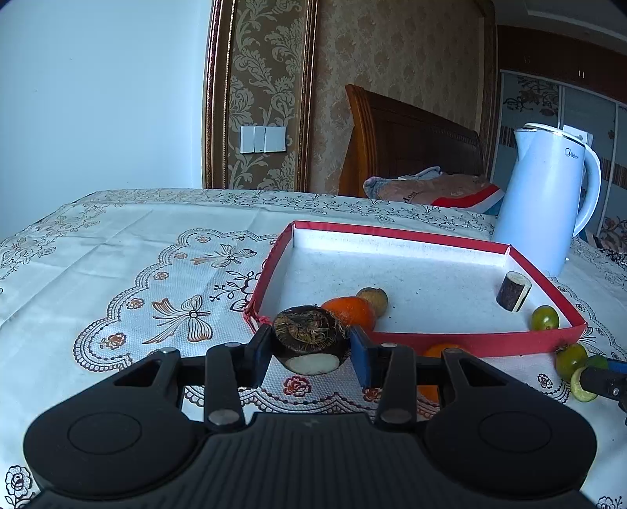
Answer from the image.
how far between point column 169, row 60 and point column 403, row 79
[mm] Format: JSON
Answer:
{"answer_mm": 1222}
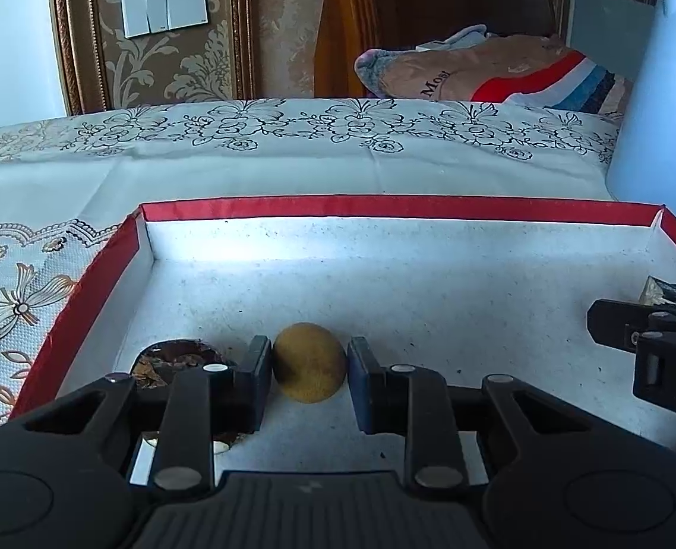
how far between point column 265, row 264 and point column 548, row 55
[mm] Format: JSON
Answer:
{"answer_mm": 1551}
